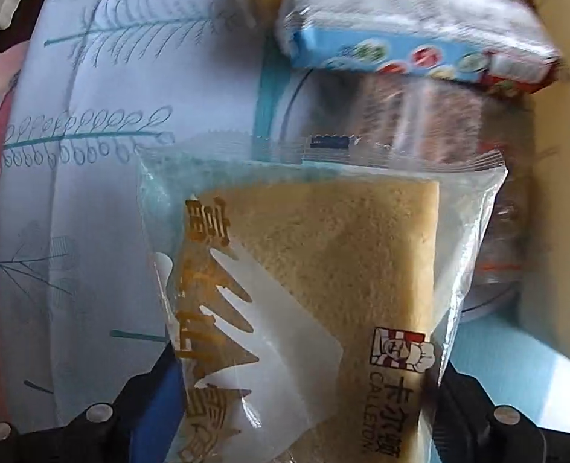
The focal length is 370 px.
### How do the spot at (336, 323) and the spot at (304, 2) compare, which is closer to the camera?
spot at (336, 323)

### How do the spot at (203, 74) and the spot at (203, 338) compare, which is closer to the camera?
spot at (203, 338)

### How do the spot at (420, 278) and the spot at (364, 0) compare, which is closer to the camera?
spot at (420, 278)

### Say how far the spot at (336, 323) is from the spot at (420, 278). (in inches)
1.0

